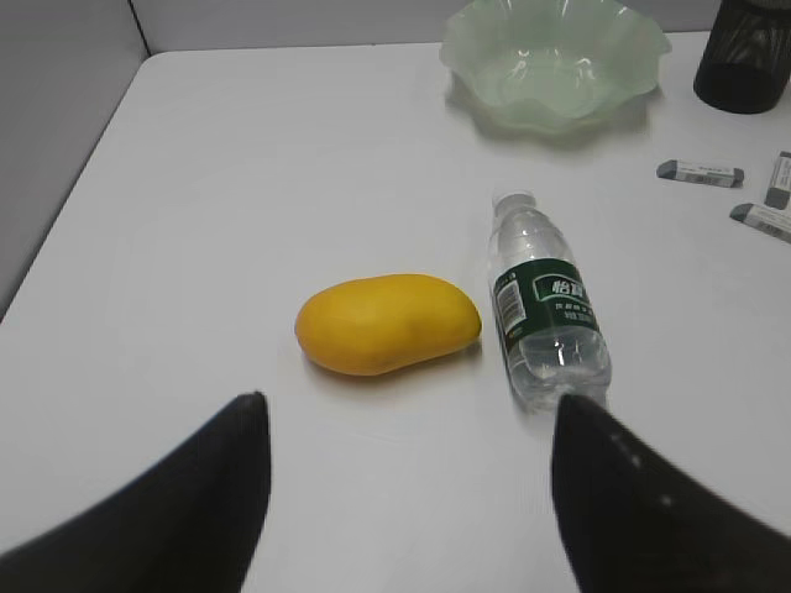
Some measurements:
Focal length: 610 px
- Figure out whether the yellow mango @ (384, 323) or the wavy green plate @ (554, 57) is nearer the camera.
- The yellow mango.
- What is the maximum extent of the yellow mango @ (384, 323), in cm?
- 11.4 centimetres.
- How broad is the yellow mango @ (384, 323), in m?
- 0.062 metres.
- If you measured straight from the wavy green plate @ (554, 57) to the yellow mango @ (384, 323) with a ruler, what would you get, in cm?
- 41.6 centimetres.
